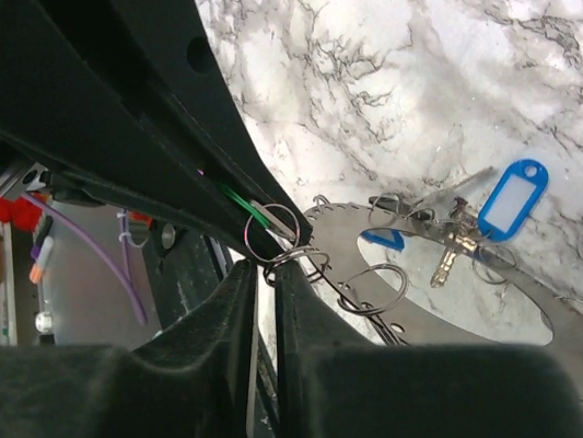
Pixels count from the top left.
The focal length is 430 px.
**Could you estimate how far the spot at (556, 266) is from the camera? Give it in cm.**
22.0 centimetres

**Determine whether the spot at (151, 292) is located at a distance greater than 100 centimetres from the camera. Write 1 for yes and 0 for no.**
0

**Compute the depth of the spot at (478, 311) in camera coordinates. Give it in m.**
0.246 metres

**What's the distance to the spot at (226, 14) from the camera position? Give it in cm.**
47.3 centimetres

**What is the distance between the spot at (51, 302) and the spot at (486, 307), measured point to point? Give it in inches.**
33.5 inches

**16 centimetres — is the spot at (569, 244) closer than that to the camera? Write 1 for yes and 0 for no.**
0

